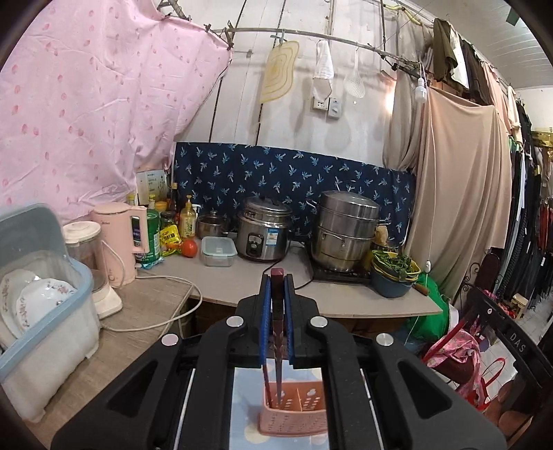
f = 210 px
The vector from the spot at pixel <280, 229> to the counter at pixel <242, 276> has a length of 260 mm.
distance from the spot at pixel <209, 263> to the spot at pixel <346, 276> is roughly 583 mm
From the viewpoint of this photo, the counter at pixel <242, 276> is 818 mm away.
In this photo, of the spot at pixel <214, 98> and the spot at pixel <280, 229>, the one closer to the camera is the spot at pixel <280, 229>.
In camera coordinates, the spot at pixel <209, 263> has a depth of 837 mm.
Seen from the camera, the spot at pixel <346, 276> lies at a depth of 869 mm.
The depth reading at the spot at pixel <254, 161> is 1101 mm.
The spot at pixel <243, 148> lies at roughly 1081 mm from the camera.
